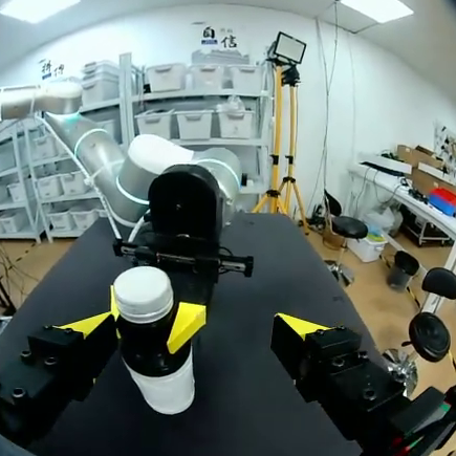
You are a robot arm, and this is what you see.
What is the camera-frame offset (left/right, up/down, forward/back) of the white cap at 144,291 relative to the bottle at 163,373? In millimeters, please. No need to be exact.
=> 6 millimetres to the left, then 74 millimetres up, then 18 millimetres back.
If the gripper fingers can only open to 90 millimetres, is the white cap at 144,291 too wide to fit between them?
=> No.
